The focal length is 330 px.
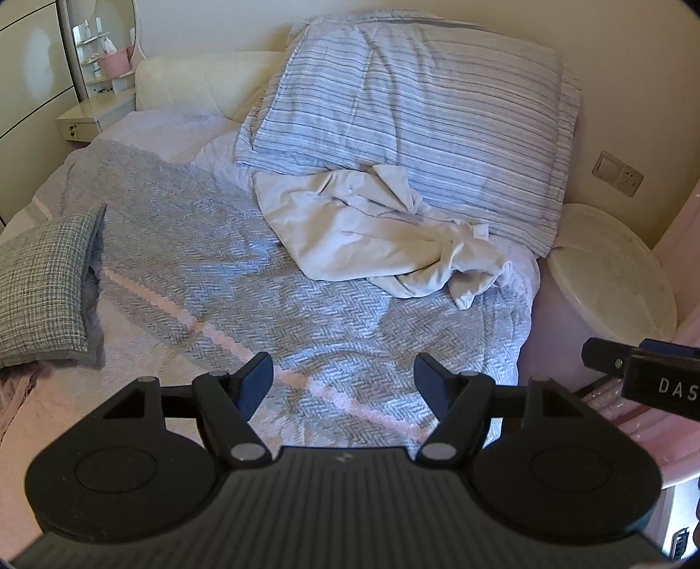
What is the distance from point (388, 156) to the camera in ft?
1.956

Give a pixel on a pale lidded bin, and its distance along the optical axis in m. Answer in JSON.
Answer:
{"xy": [613, 272], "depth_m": 0.608}

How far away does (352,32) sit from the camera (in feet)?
1.880

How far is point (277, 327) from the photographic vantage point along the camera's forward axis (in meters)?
0.486

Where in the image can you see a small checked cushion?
[44, 289]

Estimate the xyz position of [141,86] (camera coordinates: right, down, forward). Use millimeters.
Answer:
(-736, -722, 832)

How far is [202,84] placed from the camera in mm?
757

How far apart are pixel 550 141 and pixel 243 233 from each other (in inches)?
25.33

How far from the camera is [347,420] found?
40.2 centimetres

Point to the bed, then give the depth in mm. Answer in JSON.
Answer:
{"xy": [245, 280], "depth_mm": 533}

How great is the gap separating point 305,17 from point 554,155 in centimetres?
73.1

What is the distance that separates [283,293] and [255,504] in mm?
483

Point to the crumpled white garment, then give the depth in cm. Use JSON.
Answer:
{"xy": [385, 237], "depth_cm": 57.2}

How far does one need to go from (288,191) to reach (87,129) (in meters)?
1.080

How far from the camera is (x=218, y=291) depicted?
1.686 ft

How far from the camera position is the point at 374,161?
604 mm

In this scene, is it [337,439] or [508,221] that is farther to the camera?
[508,221]

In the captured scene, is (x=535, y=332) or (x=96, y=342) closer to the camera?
(x=96, y=342)

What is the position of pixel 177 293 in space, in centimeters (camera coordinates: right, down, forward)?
(-28.6, 0.8, 50.4)

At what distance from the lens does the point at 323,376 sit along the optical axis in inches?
17.42

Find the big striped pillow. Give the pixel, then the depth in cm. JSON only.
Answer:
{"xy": [416, 114], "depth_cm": 56.4}

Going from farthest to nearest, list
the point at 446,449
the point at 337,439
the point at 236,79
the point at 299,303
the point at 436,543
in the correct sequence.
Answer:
the point at 236,79, the point at 299,303, the point at 337,439, the point at 446,449, the point at 436,543
